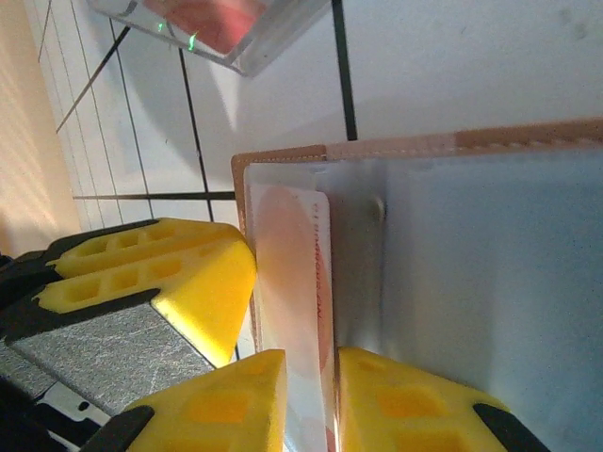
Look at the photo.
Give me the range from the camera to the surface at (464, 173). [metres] 0.073 m
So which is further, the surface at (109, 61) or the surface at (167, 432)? the surface at (109, 61)
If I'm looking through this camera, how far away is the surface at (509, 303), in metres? 0.072 m
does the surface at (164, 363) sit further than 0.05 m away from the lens yes
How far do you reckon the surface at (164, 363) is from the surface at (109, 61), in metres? 0.238 m
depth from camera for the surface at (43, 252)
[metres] 0.133 m
